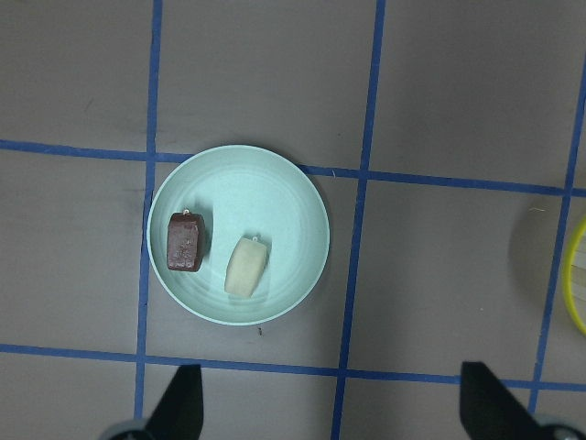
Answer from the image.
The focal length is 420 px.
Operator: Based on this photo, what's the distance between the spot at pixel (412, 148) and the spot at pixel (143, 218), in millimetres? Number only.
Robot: 319
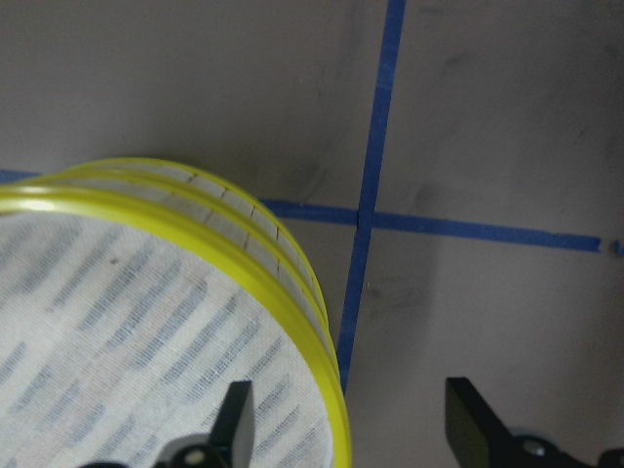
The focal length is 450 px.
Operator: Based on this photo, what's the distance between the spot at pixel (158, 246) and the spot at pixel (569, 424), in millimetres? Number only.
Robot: 348
